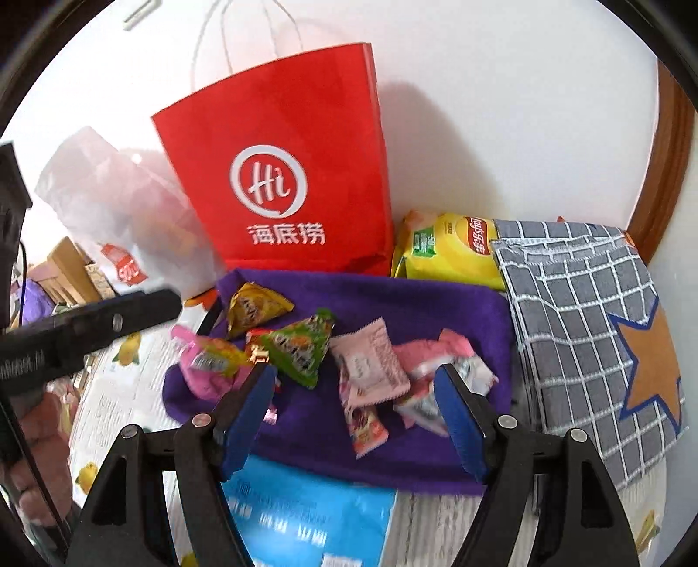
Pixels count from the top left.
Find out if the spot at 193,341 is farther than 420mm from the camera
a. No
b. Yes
a
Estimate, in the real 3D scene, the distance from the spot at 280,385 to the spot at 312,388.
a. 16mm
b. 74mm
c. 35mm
c
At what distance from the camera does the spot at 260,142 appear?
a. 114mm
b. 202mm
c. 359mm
b
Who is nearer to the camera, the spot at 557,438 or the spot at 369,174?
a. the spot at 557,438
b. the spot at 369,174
a
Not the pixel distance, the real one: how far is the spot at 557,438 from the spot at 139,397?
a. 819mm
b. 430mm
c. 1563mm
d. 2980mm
b
